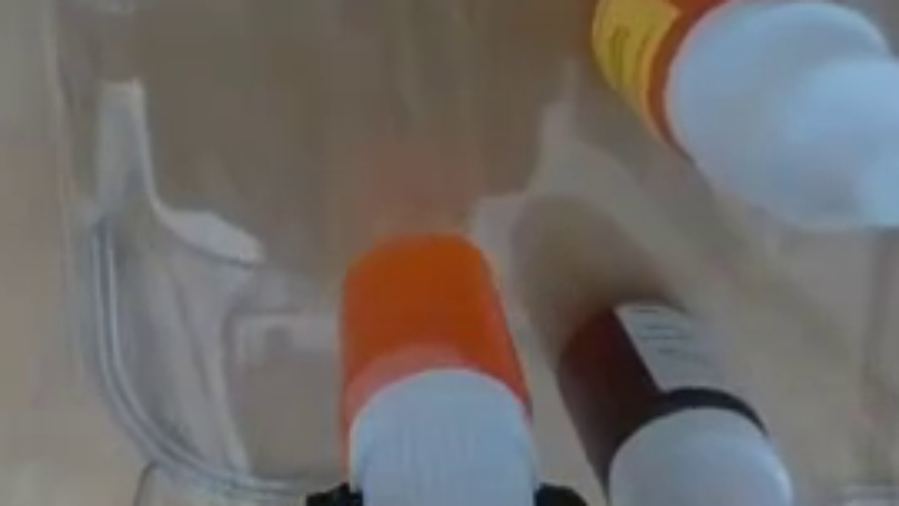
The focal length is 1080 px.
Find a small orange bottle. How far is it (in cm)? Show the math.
Pixel: (434, 384)
Opposite edges: (351, 469), (529, 445)
Span in the image = √((529 − 351)² + (469 − 445)²) = 180 px
True span ≈ 1.6 cm
Distance = focal length × true span / span in the image = 1080 × 1.6 / 180 = 9.6 cm
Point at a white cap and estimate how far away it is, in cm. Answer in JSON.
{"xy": [797, 101], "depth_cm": 8.9}
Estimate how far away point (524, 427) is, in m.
0.098
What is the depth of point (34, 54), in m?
0.124
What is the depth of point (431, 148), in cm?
13.1
